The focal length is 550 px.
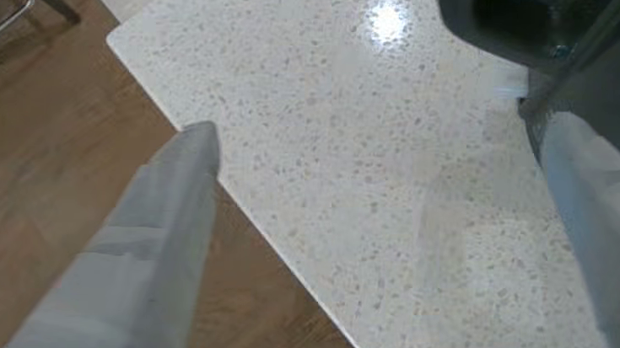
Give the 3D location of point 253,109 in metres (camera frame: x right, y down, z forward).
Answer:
(-0.032, -0.036, 0.308)

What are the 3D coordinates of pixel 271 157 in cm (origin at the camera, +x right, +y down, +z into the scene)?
(-2.1, -1.0, 30.0)

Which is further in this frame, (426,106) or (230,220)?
(230,220)

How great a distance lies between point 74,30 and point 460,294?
4.492ft

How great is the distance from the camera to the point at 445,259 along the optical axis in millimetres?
274

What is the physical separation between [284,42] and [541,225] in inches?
6.80

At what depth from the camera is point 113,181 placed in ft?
4.166

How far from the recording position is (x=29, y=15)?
1.418m

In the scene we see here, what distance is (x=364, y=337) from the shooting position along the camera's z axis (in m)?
0.270

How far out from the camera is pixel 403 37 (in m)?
0.306

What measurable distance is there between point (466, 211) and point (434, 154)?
0.114ft

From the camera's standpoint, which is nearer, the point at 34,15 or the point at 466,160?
the point at 466,160

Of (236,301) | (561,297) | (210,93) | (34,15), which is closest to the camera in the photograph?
(561,297)

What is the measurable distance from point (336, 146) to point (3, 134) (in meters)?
1.296

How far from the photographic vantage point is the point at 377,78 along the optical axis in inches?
11.90

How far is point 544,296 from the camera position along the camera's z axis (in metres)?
0.263

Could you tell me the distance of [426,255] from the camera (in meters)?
0.276

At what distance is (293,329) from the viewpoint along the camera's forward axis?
1.125 meters

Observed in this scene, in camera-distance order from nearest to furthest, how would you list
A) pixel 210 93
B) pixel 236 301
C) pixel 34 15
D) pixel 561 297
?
pixel 561 297 < pixel 210 93 < pixel 236 301 < pixel 34 15

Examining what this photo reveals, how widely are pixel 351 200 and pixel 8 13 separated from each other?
1.477 metres

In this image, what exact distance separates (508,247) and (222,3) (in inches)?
8.42

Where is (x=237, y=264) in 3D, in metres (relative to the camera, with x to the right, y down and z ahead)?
(-0.156, 0.192, 1.178)

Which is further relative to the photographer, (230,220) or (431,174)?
(230,220)
